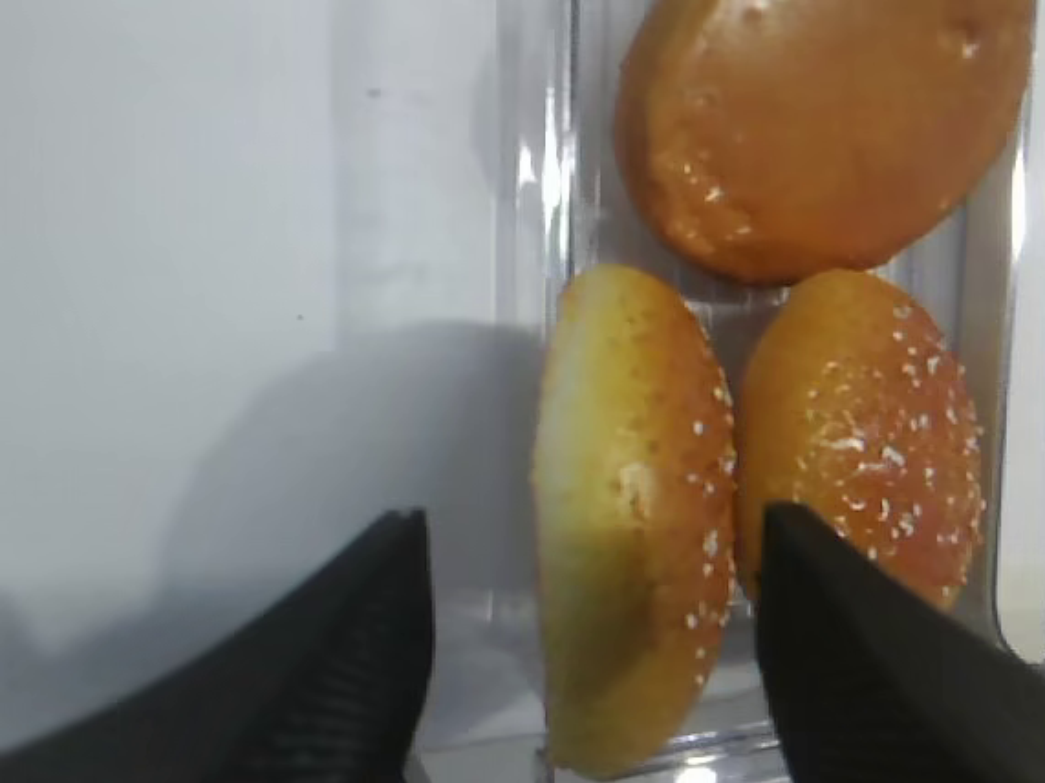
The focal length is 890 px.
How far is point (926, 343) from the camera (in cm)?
20.0
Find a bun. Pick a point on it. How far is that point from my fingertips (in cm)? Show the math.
Where the fingertips would meet: at (595, 603), depth ~ 12.1 cm
Bun: at (632, 458), depth ~ 13.3 cm
Ahead = object depth - fingertip depth = 13.3 - 12.1 = 1.2 cm
Right of the fingertips ~ 0.6 cm
Down from the fingertips ~ -1.9 cm
Total distance = sqrt(ahead**2 + right**2 + down**2) = sqrt(1.2**2 + 0.6**2 + (-1.9)**2) = 2.3 cm
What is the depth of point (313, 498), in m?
0.197
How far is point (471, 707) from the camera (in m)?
0.211
